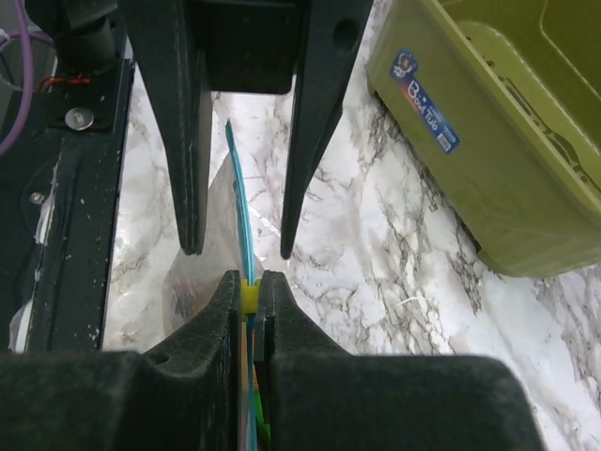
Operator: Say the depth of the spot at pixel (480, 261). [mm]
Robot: approximately 469mm
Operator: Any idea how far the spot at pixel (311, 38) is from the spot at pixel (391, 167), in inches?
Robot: approximately 15.2in
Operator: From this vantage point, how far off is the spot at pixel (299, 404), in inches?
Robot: approximately 1.2in
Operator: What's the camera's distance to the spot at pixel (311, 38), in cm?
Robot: approximately 12.5cm
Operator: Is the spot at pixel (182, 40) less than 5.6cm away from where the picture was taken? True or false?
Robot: false
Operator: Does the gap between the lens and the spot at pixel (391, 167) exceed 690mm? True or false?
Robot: false
